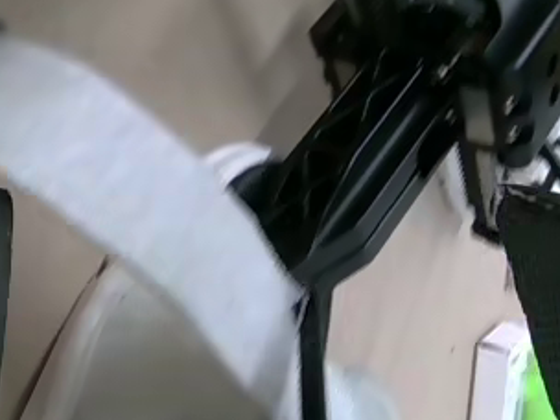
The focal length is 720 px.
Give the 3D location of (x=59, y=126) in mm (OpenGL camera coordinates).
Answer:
(-32, 12, -100)

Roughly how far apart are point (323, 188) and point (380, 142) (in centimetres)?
1.8

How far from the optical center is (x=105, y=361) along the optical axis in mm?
148

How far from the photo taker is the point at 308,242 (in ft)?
0.512

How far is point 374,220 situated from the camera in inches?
6.57

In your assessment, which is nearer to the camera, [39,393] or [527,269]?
[527,269]

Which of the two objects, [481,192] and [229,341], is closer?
[229,341]

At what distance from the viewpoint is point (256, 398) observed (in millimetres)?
130

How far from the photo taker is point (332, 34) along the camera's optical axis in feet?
0.639

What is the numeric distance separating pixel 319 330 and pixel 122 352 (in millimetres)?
41

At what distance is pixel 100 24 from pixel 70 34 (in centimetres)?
1.0

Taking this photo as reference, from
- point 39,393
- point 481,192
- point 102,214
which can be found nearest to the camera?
point 102,214

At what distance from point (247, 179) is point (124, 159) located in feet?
0.229

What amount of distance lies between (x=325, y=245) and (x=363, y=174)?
0.020 m

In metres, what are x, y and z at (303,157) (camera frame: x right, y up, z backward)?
(0.005, 0.013, -0.171)

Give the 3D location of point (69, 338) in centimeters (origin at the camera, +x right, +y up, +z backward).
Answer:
(-4.5, -2.7, -15.1)

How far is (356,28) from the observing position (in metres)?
0.189

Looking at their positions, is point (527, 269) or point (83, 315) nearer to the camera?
point (527, 269)

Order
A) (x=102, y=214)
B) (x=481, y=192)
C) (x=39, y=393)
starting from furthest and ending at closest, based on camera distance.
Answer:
(x=481, y=192), (x=39, y=393), (x=102, y=214)

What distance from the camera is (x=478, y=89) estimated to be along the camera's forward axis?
174 millimetres

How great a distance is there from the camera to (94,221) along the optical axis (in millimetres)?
99

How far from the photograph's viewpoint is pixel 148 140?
11.0cm
